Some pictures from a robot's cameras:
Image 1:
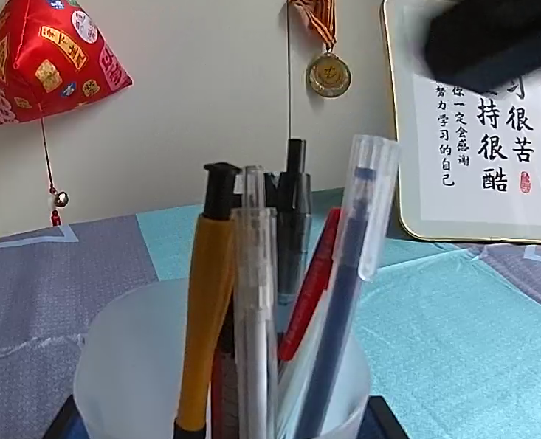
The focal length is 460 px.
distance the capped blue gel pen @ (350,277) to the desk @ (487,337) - 21 cm
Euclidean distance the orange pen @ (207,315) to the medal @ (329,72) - 61 cm
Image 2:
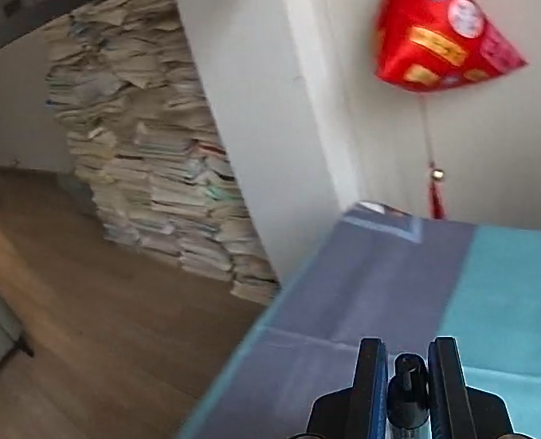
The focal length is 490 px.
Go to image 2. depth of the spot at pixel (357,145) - 81 cm
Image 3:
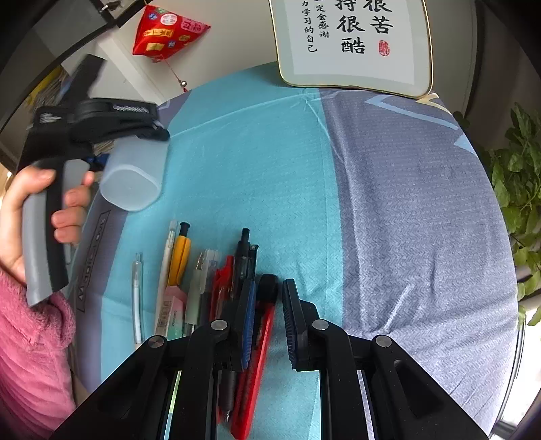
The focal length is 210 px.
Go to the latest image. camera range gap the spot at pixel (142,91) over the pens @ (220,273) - 36 cm
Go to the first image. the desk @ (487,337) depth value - 26 cm
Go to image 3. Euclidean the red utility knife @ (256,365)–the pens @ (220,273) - 7 cm
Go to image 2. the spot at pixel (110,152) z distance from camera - 146 cm
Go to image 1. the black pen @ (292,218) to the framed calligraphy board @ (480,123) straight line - 34 cm
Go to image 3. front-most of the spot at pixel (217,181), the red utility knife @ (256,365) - The red utility knife @ (256,365)
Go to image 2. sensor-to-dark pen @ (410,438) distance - 11 cm
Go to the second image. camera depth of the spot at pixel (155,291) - 150 cm
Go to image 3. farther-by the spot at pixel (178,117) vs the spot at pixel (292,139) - 12 cm
